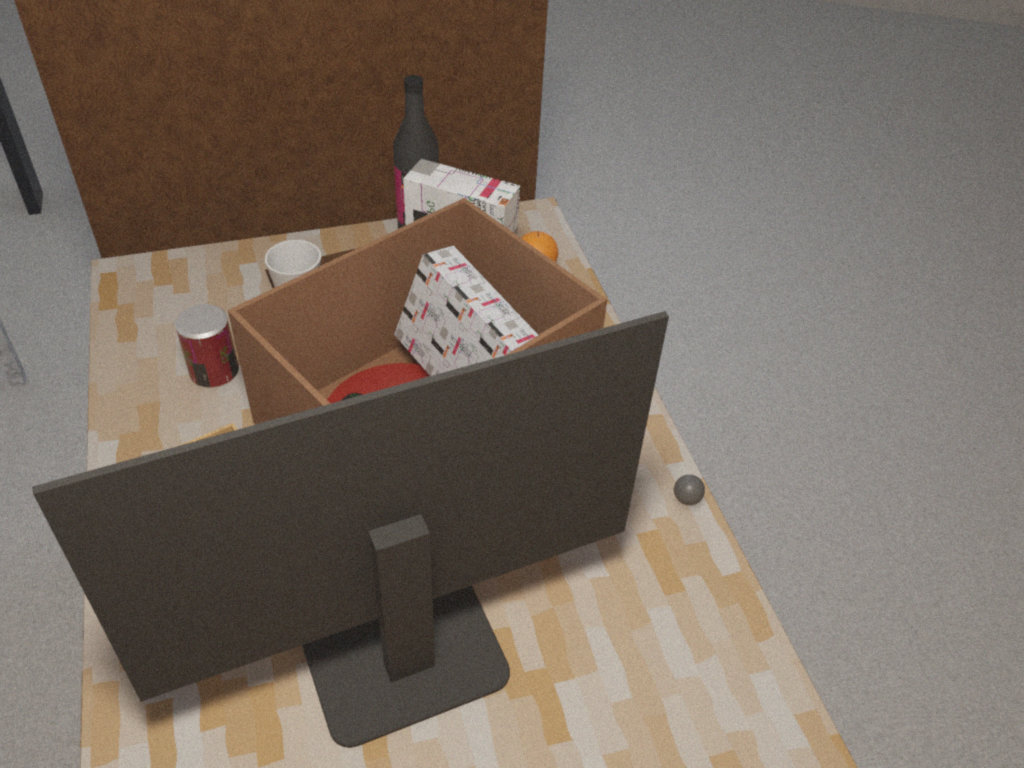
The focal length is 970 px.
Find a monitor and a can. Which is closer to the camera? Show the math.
Monitor: pixel (360, 526), depth ~ 94.3 cm
Can: pixel (207, 345), depth ~ 139.4 cm
Comparison: 94.3 < 139.4
Closer: monitor
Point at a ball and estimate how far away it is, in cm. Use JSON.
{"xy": [689, 489], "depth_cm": 131.0}
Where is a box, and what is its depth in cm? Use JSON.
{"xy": [457, 316], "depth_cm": 133.8}
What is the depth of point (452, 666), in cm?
114.7
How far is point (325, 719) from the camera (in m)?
1.097
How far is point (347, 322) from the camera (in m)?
1.416
